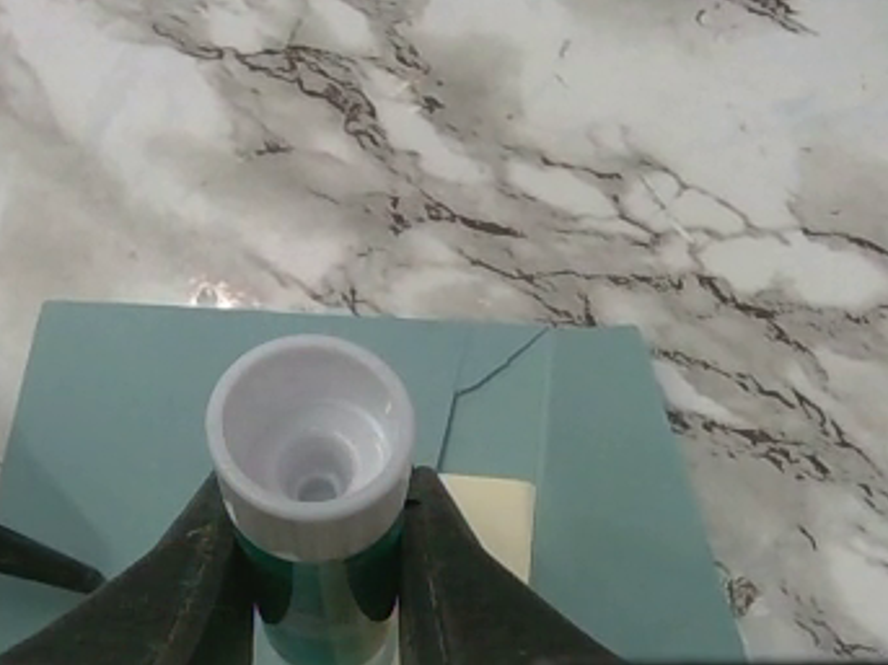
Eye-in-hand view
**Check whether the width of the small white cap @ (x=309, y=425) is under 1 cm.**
no

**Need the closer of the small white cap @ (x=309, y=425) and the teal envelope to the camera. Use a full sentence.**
In the depth comparison of the small white cap @ (x=309, y=425) and the teal envelope, the closer one is the small white cap.

